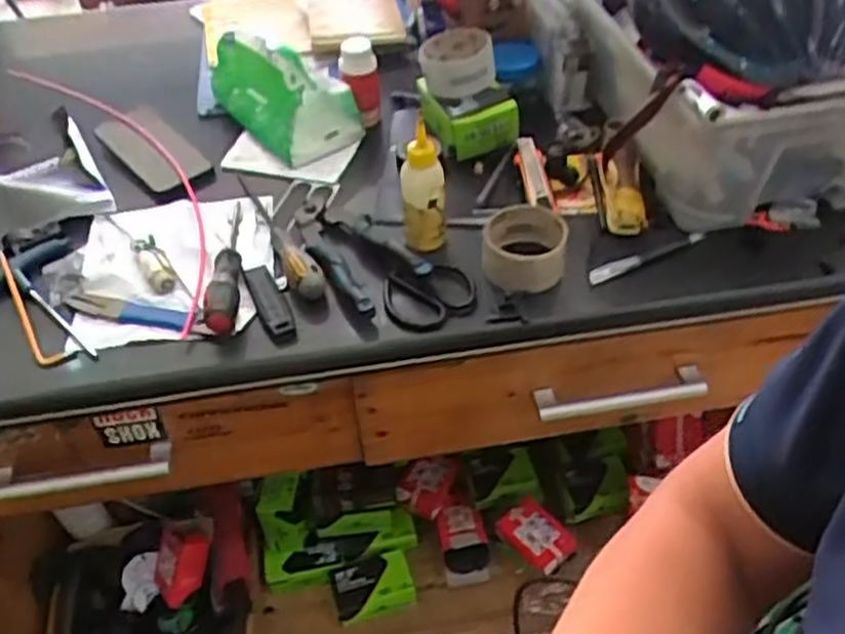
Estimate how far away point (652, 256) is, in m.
0.817
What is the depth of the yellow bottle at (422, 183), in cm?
78.1
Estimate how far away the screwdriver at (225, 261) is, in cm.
77.6
